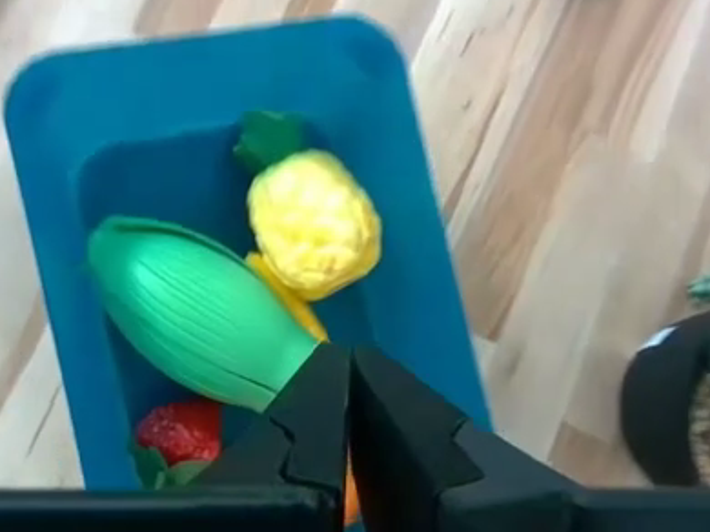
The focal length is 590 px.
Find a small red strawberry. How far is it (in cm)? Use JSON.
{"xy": [179, 429], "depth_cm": 20.8}
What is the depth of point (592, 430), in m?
0.28
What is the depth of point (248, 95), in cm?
22.3
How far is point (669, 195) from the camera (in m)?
0.30
